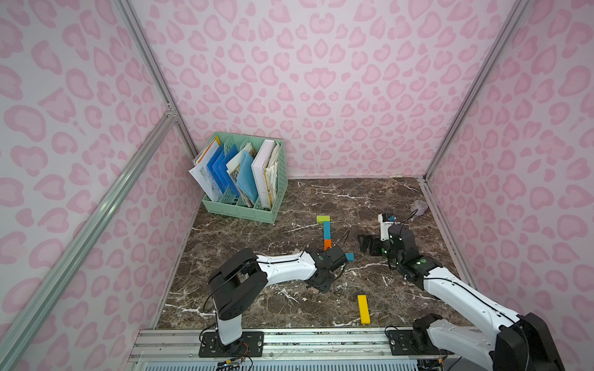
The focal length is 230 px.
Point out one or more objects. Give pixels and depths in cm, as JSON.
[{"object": "yellow building block", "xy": [363, 303], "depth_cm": 82.3}, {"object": "white booklets stack", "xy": [264, 164], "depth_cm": 90.7}, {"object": "white paper sheets", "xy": [200, 172], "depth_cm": 94.8}, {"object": "blue folders", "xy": [217, 167], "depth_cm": 98.0}, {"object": "green plastic file basket", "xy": [242, 176], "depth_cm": 92.5}]
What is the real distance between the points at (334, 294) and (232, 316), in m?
0.47
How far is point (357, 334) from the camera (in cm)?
78.2
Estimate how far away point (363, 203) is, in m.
1.13
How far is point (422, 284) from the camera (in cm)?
58.8
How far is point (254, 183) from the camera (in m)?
0.98
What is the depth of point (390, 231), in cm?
66.6
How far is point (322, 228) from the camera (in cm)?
103.3
